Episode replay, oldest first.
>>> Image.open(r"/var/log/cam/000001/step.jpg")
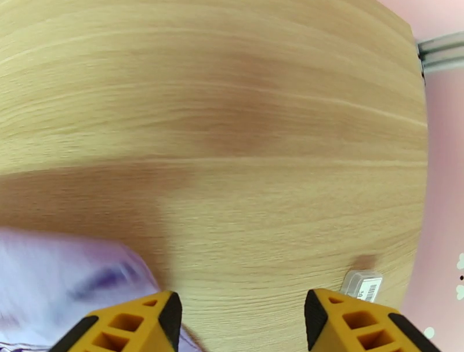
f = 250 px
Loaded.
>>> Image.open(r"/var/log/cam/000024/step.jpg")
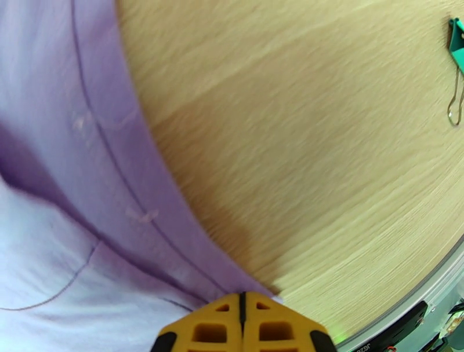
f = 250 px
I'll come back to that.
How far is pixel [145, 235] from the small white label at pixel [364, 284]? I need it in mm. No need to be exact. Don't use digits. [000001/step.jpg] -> One hundred seventy-seven millimetres
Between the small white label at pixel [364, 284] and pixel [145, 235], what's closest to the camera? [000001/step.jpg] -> Pixel [145, 235]
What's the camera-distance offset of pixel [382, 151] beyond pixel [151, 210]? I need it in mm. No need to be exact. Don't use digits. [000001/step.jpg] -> Fifty-two millimetres
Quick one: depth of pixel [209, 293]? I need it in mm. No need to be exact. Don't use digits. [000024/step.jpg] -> Ninety-two millimetres
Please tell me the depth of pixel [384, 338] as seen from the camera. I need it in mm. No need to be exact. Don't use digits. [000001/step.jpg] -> Fifty-one millimetres
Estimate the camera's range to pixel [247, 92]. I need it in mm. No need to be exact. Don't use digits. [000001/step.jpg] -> One hundred forty-six millimetres
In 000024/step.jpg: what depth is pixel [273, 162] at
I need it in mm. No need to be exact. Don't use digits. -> Seventy-six millimetres
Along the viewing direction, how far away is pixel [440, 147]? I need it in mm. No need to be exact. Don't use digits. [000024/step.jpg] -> Ninety-three millimetres
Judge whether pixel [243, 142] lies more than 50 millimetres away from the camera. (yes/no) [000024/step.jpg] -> Yes
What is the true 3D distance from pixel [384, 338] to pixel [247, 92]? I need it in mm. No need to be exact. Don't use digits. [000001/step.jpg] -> One hundred forty-six millimetres
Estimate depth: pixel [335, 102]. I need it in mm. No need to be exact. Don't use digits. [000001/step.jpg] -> One hundred sixty-seven millimetres
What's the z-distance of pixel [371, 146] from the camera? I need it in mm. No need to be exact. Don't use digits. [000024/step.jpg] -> Eighty-one millimetres
